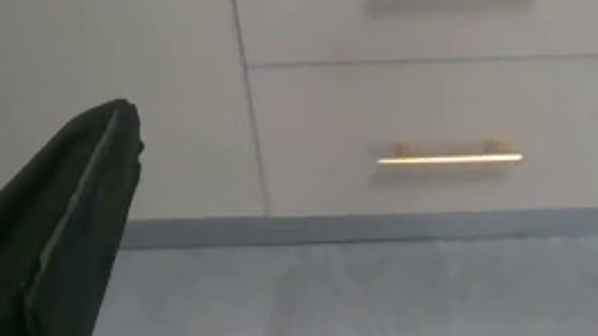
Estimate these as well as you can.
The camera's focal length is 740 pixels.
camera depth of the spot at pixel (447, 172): 32.2 in
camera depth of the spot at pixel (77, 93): 29.8 in
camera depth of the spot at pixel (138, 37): 27.7 in
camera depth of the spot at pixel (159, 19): 27.1 in
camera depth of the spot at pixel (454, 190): 33.2 in
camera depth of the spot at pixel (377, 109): 29.6 in
